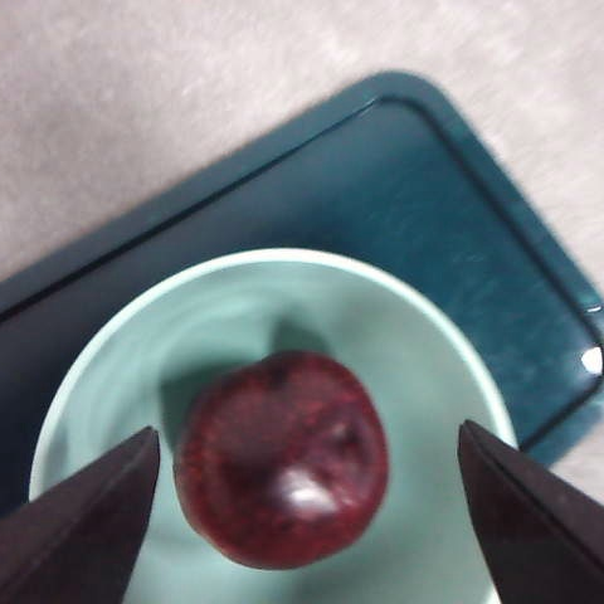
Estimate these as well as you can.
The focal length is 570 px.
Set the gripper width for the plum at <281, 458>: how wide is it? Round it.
6 centimeters
